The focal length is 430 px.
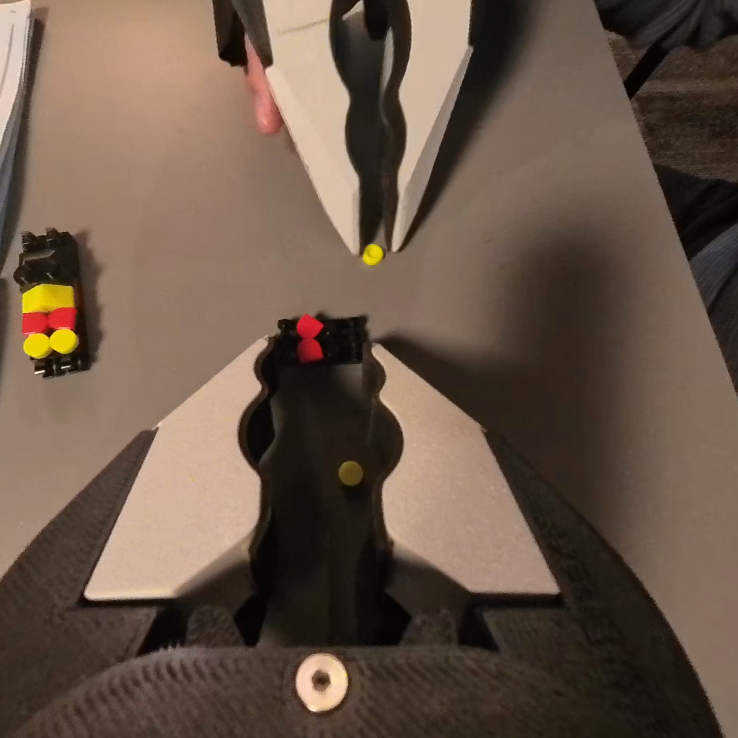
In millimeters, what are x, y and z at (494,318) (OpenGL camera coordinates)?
(47, 19, -171)

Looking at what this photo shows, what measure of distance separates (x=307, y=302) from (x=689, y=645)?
0.17 m

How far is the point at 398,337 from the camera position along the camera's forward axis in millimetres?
162

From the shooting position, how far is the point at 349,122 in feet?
0.63

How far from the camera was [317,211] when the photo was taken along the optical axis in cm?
17.4

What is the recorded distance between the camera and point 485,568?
0.07 m

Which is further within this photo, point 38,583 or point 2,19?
point 2,19

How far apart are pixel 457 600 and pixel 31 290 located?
6.14 inches

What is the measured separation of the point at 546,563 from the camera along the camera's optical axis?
6.9cm

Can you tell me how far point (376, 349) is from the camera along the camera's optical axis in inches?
5.05

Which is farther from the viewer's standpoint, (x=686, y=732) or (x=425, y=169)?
(x=425, y=169)

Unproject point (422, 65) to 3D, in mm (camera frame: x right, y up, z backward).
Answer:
(16, 94, -140)

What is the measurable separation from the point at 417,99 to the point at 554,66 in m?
0.12

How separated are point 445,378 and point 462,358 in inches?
0.41

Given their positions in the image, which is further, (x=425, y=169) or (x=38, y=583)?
(x=425, y=169)

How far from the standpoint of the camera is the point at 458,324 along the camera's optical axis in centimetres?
16.8

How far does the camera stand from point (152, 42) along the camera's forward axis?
0.19 meters

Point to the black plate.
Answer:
(324,343)
